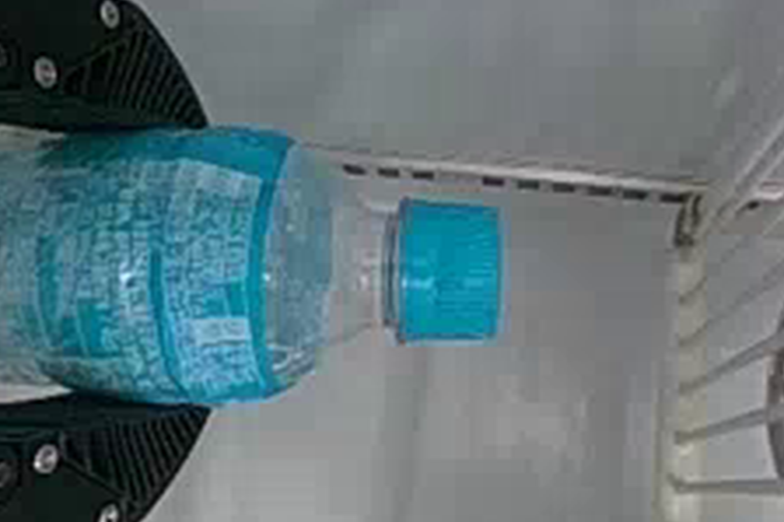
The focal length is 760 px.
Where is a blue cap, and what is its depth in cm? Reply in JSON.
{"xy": [449, 289], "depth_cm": 16.6}
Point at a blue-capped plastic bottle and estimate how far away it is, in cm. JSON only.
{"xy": [148, 268], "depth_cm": 14.5}
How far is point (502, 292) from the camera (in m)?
0.317
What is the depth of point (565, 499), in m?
0.302
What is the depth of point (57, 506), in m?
0.131
